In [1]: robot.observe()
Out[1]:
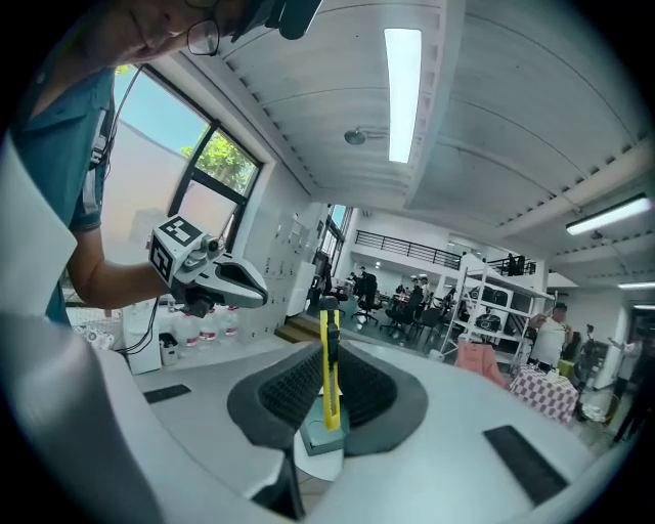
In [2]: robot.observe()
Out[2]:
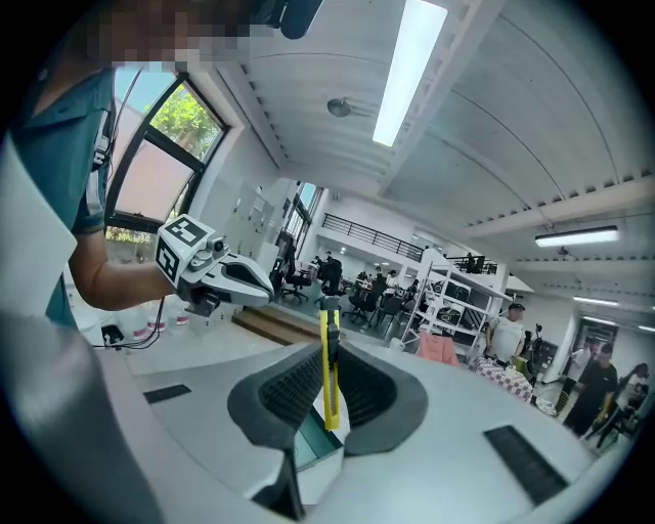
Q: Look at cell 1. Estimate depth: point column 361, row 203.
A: about 3.62 m
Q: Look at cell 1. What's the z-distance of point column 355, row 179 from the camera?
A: about 3.26 m
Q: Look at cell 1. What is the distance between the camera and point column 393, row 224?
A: about 6.50 m
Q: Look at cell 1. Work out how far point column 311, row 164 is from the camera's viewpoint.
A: about 3.08 m
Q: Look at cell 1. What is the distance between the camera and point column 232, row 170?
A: about 2.27 m
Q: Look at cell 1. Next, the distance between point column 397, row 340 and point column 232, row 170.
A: about 5.15 m
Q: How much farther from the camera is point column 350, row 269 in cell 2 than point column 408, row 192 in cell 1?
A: 4.30 m
